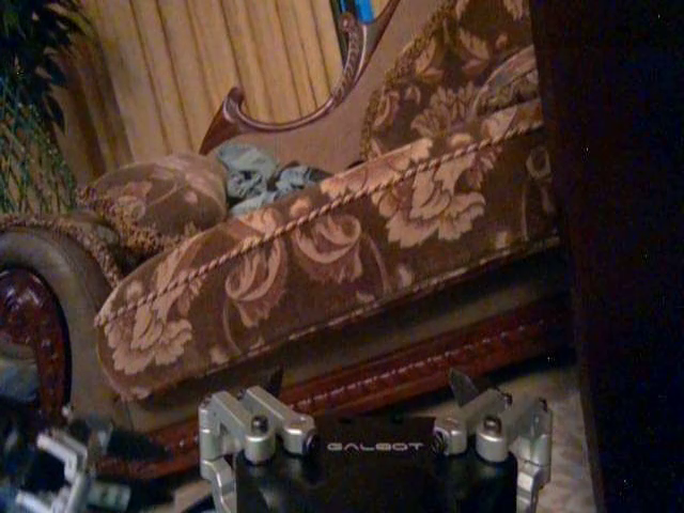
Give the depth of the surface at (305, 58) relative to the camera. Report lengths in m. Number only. 2.217
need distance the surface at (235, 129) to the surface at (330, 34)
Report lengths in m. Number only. 0.899
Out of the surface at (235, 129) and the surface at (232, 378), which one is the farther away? surface at (235, 129)
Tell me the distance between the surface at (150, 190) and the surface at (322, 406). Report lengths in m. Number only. 0.591
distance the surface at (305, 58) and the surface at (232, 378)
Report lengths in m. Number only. 1.852
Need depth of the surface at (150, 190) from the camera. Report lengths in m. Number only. 0.875
